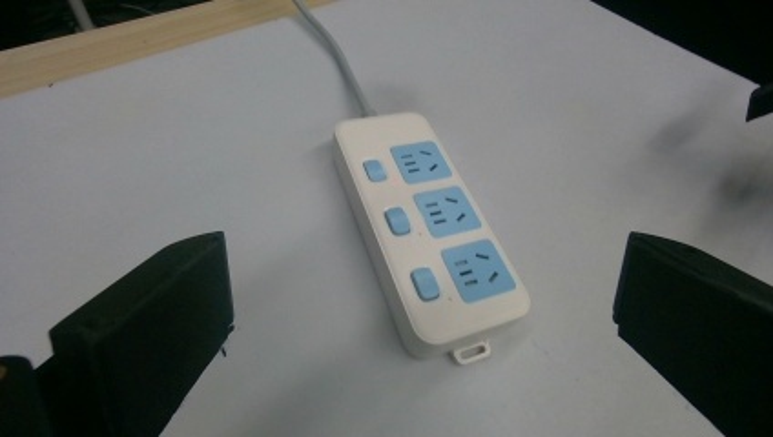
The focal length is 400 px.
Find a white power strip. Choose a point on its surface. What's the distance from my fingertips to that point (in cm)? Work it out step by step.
Where the fingertips would meet: pixel (420, 244), depth ≈ 11.4 cm
White power strip: pixel (453, 286), depth ≈ 21.4 cm
Forward = object depth - fingertip depth = 21.4 - 11.4 = 10.0 cm
Right of the fingertips ≈ 2.6 cm
Down from the fingertips ≈ 2.9 cm
Distance = sqrt(forward^2 + right^2 + down^2) = sqrt(10.0^2 + 2.6^2 + 2.9^2) = 10.7 cm
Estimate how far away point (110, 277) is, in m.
0.219
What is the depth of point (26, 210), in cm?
23.6
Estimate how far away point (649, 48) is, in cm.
47.4
